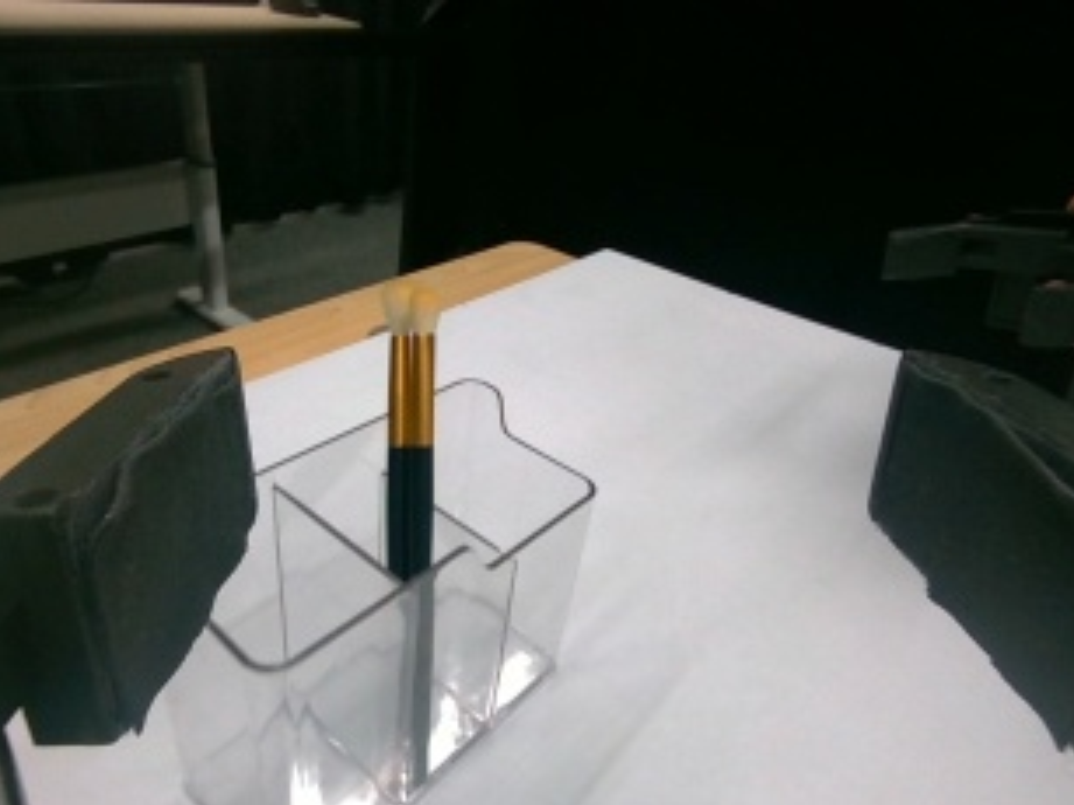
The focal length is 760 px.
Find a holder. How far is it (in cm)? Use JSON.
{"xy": [355, 673], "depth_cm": 18.1}
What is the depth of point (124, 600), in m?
0.07
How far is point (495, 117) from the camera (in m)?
1.41
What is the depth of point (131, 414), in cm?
8.0
